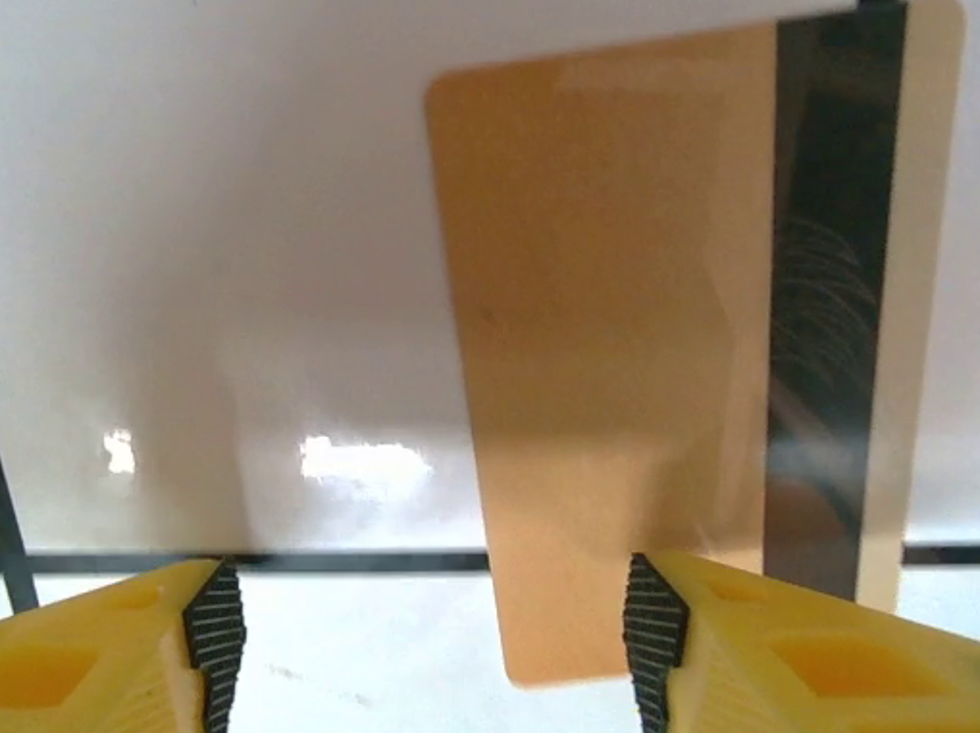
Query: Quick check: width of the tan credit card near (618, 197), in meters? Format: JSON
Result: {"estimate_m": 0.054}
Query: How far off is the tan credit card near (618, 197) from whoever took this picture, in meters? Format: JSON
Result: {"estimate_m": 0.082}
